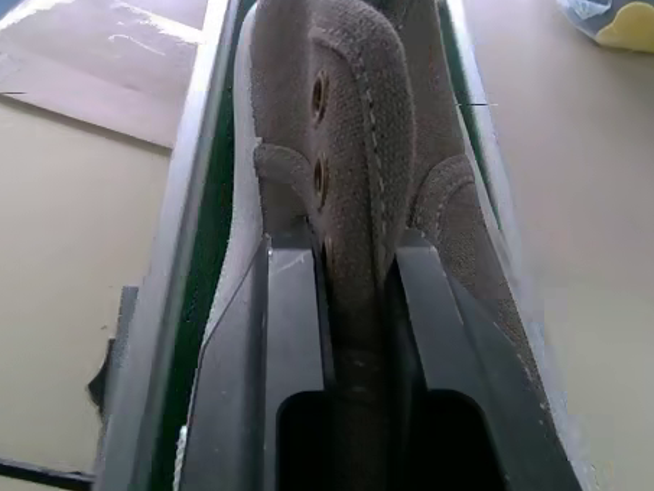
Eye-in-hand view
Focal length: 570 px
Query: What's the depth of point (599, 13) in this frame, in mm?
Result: 334
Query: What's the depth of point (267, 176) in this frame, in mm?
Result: 105
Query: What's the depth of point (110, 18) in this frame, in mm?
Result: 281
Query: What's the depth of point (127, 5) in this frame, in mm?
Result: 290
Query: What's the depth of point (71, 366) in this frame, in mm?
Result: 163
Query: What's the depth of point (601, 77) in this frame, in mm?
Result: 324
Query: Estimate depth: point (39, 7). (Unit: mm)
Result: 281
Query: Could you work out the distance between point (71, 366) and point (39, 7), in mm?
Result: 214
